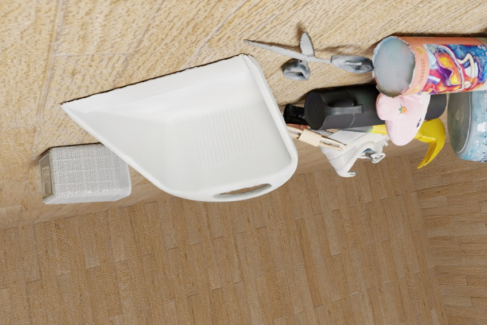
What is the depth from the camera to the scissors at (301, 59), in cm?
55.8
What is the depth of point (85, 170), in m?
0.79
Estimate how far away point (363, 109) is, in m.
0.80
